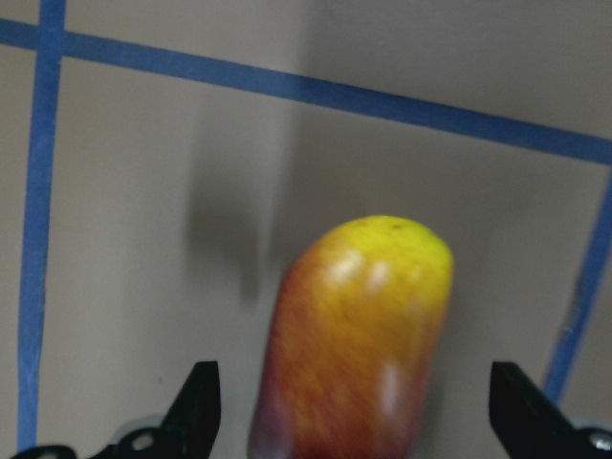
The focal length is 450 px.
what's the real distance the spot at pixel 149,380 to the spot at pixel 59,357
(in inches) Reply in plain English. Taking depth into account, the spot at pixel 149,380 and the spot at pixel 59,357 are 1.7 inches apart.
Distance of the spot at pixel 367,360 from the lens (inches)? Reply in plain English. The spot at pixel 367,360 lies at roughly 6.4 inches from the camera.
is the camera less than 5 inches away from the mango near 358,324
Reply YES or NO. NO
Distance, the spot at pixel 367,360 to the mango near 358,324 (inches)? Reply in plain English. In the real scene, the spot at pixel 367,360 and the mango near 358,324 are separated by 0.6 inches, point to point.
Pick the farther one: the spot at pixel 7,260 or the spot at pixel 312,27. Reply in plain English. Between the spot at pixel 7,260 and the spot at pixel 312,27, the greater distance from the camera belongs to the spot at pixel 7,260.
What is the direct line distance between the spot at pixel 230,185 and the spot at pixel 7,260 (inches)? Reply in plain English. A straight line from the spot at pixel 230,185 to the spot at pixel 7,260 would be 4.3 inches long.
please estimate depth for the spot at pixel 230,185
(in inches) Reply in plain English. The depth of the spot at pixel 230,185 is 7.5 inches.
